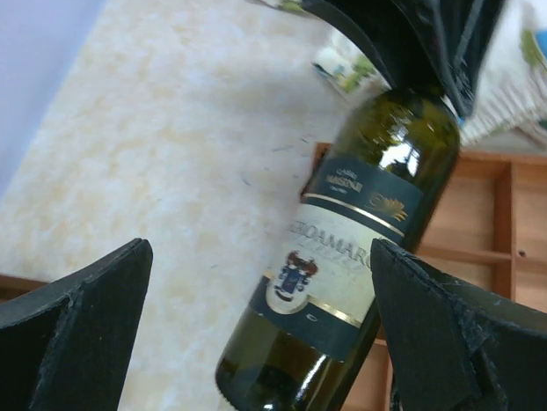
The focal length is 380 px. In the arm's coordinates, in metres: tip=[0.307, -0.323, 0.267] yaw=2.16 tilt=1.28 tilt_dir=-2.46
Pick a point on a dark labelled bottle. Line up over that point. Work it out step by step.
Dark labelled bottle: pixel (309, 325)
Spot straight below the gripper: (291, 275)
Gap right in the picture ≈ 0.008 m
Gap up in the picture ≈ -0.024 m
Picture right, in the arm's axes = (cos(yaw), sin(yaw)) = (cos(2.16), sin(2.16)) = (-0.556, 0.831)
Picture up, in the arm's axes = (-sin(yaw), cos(yaw)) = (-0.831, -0.556)
Move = gap right × picture right + gap up × picture up = 0.008 × (-0.556, 0.831) + (-0.024) × (-0.831, -0.556) = (0.015, 0.020) m
Goal = tip + move = (0.307, -0.323) + (0.015, 0.020) = (0.322, -0.303) m
Distance to move = √(0.015² + 0.020²) = 0.025 m
Already lined up (within 0.02 m)? 0.025 ≥ 0.02, so no
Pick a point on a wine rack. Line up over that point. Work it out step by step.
Wine rack: pixel (526, 234)
Spot straight below the gripper: (291, 275)
Gap right in the picture ≈ 0.174 m
Gap up in the picture ≈ 0.062 m
Picture right, in the arm's axes = (cos(yaw), sin(yaw)) = (cos(2.16), sin(2.16)) = (-0.556, 0.831)
Picture up, in the arm's axes = (-sin(yaw), cos(yaw)) = (-0.831, -0.556)
Move = gap right × picture right + gap up × picture up = 0.174 × (-0.556, 0.831) + 0.062 × (-0.831, -0.556) = (-0.148, 0.110) m
Goal = tip + move = (0.307, -0.323) + (-0.148, 0.110) = (0.159, -0.213) m
Distance to move = √((-0.148)² + 0.110²) = 0.184 m
Already lined up (within 0.02 m)? 0.184 ≥ 0.02, so no
